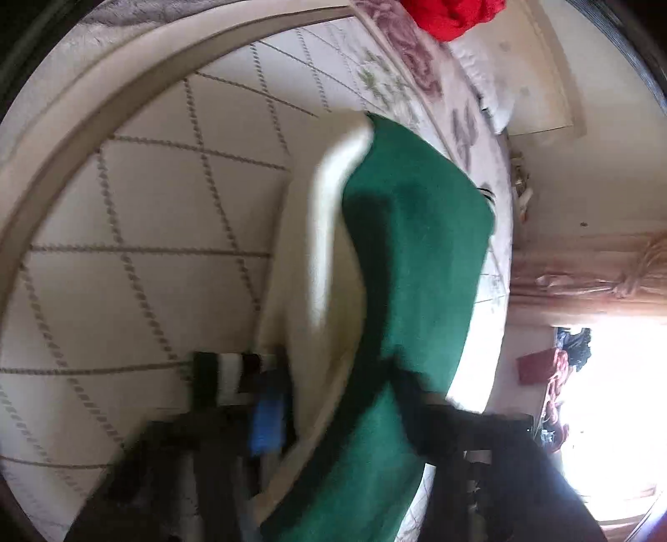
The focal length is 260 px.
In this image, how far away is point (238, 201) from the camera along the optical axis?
13.8 centimetres

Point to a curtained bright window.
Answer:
[604,375]

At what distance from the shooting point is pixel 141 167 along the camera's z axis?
0.316ft

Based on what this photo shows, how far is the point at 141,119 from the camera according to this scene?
0.295 feet

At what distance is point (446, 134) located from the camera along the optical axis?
1.256ft

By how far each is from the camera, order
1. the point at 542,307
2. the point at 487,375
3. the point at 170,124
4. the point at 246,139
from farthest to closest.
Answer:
the point at 542,307
the point at 487,375
the point at 246,139
the point at 170,124

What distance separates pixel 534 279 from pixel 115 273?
167.0 cm

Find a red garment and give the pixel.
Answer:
(450,15)

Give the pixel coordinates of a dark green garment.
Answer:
(417, 233)

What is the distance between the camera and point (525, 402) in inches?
38.47

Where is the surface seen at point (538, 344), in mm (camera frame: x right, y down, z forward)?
(1163, 357, 1088)

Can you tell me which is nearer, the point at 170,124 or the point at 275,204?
the point at 170,124

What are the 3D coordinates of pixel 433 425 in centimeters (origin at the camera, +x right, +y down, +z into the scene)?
(3.0, 4.4, 6.6)

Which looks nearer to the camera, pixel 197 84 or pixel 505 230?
pixel 197 84

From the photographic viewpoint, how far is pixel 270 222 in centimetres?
15.4

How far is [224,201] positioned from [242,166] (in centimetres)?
2.6

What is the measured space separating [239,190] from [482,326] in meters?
0.532

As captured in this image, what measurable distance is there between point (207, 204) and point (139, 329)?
0.249ft

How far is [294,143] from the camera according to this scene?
0.165 metres

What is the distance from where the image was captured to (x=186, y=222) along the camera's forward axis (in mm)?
118
